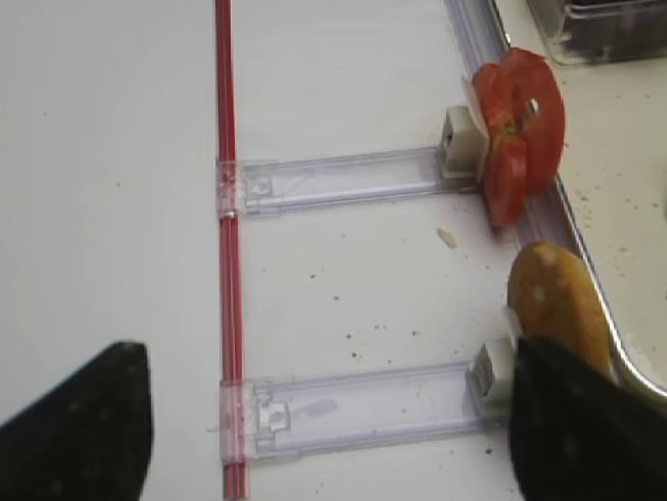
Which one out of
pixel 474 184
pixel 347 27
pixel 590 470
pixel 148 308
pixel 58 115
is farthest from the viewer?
pixel 347 27

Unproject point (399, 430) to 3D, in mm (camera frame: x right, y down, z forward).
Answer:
(31, 85, 328)

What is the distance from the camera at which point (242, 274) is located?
376 mm

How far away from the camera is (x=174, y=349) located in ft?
1.158

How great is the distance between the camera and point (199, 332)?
358 millimetres

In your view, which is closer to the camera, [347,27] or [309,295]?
[309,295]

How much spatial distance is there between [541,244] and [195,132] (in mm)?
236

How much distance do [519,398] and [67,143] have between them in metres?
0.381

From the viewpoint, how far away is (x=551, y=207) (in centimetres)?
38.5

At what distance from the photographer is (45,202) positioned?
40.5 cm

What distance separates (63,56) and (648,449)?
0.476m

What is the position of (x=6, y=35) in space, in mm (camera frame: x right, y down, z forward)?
(-232, -152, 483)

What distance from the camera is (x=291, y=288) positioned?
370 millimetres

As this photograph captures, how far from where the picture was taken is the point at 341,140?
1.392 feet

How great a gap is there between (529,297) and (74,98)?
0.320 m

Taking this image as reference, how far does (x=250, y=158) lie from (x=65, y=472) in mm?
343

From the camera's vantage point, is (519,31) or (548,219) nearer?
(548,219)

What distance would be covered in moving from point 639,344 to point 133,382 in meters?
0.300

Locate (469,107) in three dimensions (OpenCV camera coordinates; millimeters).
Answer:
(72, -76, 362)

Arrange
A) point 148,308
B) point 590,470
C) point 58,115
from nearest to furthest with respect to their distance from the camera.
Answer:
point 590,470 < point 148,308 < point 58,115

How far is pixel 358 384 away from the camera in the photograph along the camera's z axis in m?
0.341

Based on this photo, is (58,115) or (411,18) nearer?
(58,115)

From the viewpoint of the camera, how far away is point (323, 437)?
328mm
